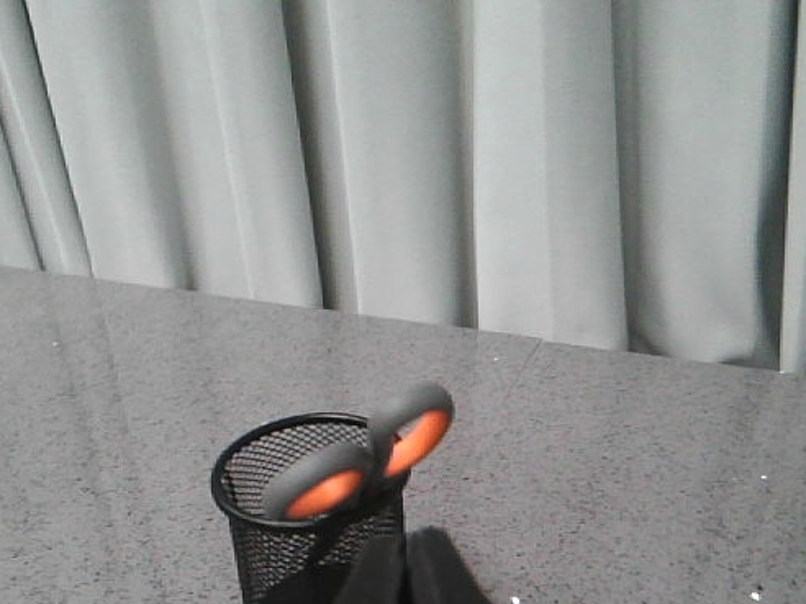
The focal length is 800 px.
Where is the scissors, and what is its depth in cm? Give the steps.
Pixel: (339, 475)
Opposite edges: (272, 519), (451, 401)
Apparent size = sqrt((451 - 272)^2 + (519 - 401)^2) = 214 px
True size ≈ 7.4 cm
Depth = focal length * true size / apparent size = 800 * 7.4 / 214 = 27.7 cm
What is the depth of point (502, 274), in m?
0.670
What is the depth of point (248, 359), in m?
0.667
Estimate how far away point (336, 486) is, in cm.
30.0
